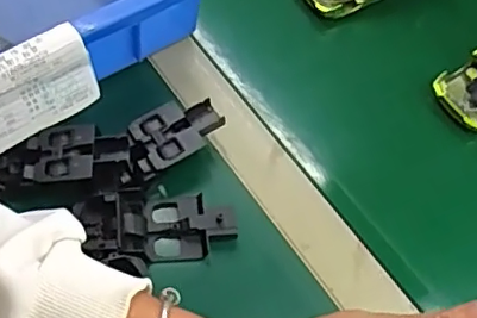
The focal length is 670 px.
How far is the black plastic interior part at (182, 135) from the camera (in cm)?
45.6
